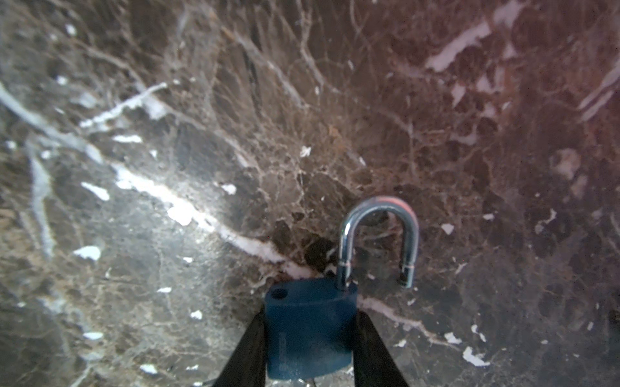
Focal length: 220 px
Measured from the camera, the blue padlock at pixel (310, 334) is 8 cm away.
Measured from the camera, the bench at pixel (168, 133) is 7 cm away.
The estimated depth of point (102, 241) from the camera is 8 cm.
